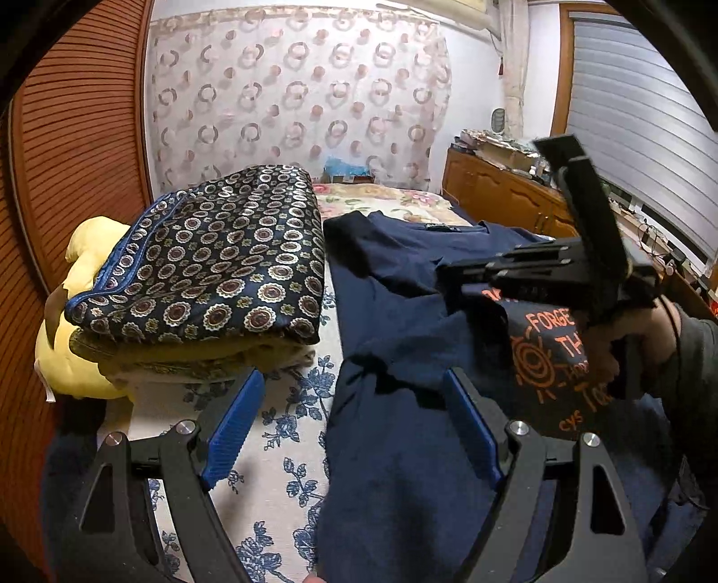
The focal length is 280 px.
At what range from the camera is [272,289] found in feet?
0.494

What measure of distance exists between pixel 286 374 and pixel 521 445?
0.155 meters

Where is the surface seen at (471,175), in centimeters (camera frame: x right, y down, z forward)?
(90.7, -96.2, 182.4)

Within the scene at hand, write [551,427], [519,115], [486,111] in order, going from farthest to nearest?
[486,111]
[519,115]
[551,427]

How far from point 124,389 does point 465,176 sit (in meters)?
2.288

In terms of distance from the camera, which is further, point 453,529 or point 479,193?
point 479,193

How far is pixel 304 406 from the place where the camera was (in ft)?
0.546

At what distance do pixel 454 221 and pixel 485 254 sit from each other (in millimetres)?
977

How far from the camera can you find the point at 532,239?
404mm

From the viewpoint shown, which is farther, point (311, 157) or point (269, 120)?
point (311, 157)

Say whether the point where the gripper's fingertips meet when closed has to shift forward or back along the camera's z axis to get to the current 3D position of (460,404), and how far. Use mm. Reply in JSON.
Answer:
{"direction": "back", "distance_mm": 39}

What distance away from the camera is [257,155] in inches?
67.44

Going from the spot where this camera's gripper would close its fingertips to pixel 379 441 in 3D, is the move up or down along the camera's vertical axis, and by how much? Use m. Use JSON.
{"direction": "down", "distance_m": 0.043}

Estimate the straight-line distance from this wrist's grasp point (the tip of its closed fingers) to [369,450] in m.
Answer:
0.046

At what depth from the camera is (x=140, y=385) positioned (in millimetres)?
154

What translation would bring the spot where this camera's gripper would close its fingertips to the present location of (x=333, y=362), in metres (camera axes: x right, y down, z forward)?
(-0.013, 0.009, 0.066)

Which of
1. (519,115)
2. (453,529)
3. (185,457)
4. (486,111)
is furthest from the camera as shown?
(486,111)

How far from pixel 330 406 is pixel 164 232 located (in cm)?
19.5

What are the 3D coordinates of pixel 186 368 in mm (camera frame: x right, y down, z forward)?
(-107, 43, 153)

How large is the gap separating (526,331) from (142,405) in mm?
330

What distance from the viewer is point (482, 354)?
0.643 ft

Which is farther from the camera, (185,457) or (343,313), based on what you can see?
(343,313)

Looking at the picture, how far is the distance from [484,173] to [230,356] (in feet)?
6.755

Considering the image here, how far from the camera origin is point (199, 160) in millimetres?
1608

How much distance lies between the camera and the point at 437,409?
0.163 m

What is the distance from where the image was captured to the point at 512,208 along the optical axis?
148.9 centimetres

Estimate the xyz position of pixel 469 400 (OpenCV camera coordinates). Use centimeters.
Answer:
(4.1, 3.5, 8.7)
